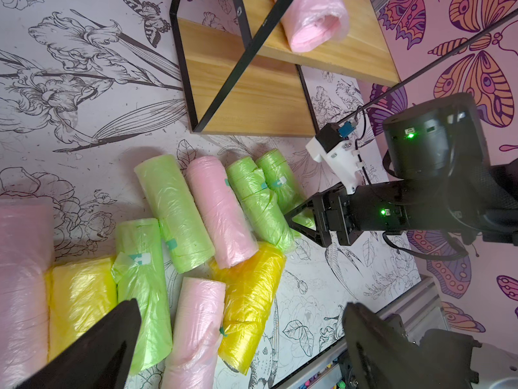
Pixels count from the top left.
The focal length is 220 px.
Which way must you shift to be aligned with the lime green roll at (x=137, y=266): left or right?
Left.
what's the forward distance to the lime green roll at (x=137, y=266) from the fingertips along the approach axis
100 millimeters from the fingertips.
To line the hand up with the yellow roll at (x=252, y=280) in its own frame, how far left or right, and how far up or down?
To line the gripper up with the yellow roll at (x=252, y=280) in its own frame, it should move 11 millimeters right and 136 millimeters down.
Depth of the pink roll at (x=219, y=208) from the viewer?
Roughly 284 millimeters from the viewpoint.
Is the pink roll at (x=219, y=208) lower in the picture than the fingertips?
No.
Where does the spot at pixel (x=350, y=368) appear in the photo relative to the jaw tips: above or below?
The spot at pixel (x=350, y=368) appears below the jaw tips in the photo.
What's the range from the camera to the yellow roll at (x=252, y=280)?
The camera is 282 millimeters from the yellow roll at (x=252, y=280).
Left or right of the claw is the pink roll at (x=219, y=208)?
left
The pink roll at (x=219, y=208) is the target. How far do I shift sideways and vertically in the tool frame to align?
Aligning the claw with the pink roll at (x=219, y=208) in the gripper frame takes 31 millimeters left and 60 millimeters down.
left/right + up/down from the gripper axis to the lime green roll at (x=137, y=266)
The alignment correction needed for the lime green roll at (x=137, y=266) in the tool frame is 105 millimeters left and 73 millimeters down.
